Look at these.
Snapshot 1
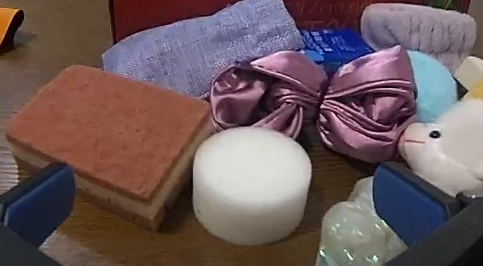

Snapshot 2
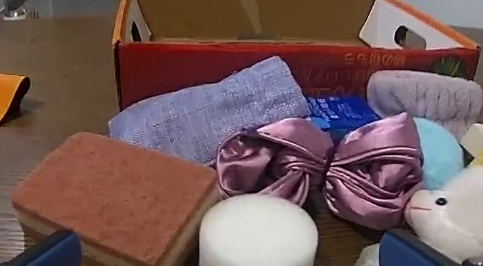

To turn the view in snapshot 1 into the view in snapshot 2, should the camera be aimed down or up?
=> up
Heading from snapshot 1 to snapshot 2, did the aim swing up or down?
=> up
